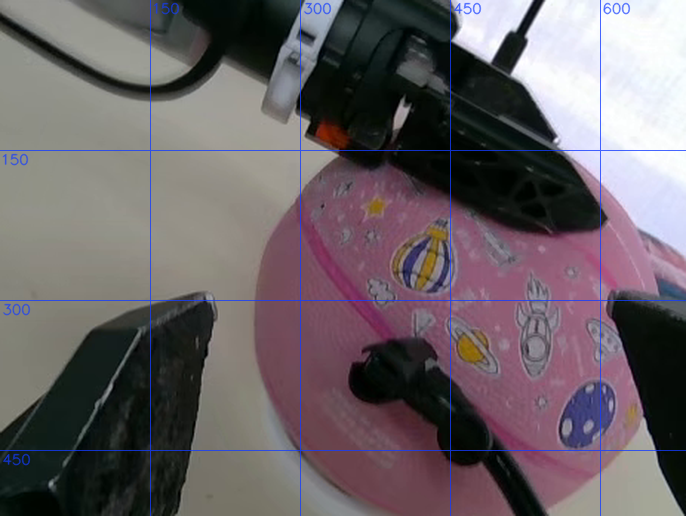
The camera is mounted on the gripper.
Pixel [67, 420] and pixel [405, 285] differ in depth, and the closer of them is pixel [67, 420].
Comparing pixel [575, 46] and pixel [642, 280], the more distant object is pixel [575, 46].
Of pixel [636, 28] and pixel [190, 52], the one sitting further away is pixel [636, 28].
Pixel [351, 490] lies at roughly 8 inches from the camera.
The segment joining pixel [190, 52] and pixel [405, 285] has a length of 4 inches.
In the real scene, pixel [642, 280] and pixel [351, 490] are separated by 5 inches, point to point.
